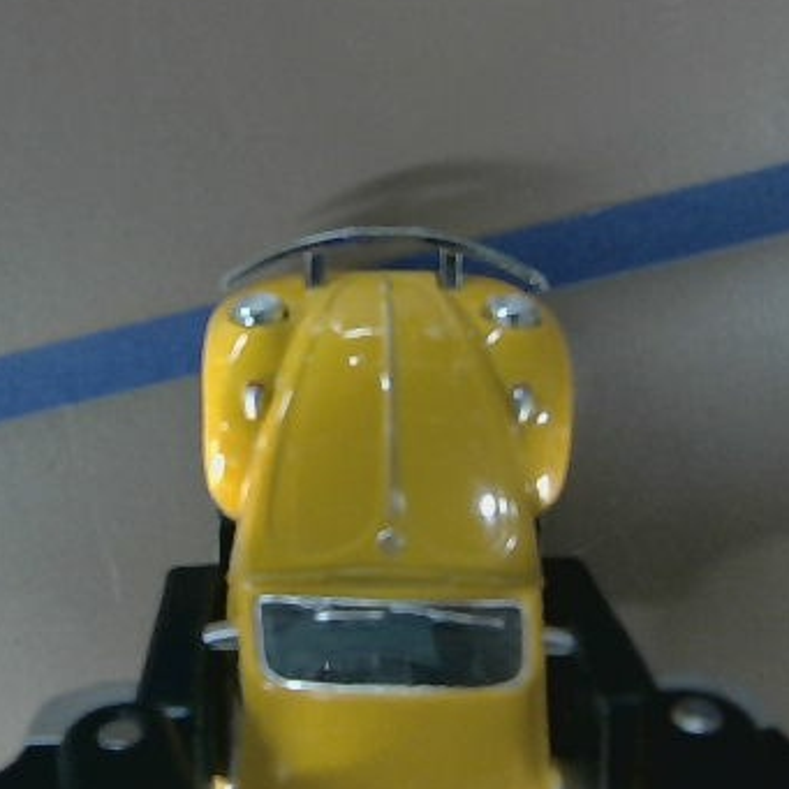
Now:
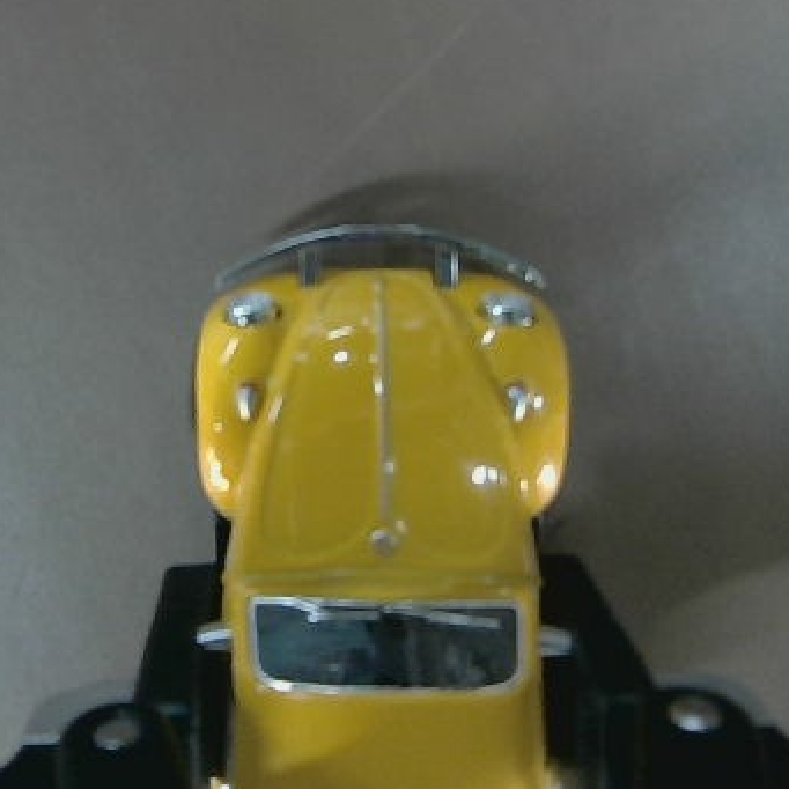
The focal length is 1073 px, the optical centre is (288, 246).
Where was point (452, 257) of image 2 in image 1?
moved
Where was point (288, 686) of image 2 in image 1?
moved
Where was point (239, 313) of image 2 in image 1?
moved
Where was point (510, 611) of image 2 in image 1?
moved
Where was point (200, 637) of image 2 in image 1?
on the gripper
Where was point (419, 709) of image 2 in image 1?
moved
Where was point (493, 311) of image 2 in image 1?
moved
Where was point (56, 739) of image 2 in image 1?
on the gripper
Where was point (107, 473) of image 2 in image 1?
out of view
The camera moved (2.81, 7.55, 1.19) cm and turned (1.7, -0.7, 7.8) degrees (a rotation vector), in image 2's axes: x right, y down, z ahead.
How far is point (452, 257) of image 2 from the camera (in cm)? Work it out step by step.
Match in image 1: it moved, so can't triangulate
Depth ≈ 14.8 cm
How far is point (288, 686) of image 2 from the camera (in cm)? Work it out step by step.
Match in image 1: it moved, so can't triangulate
Depth ≈ 12.0 cm
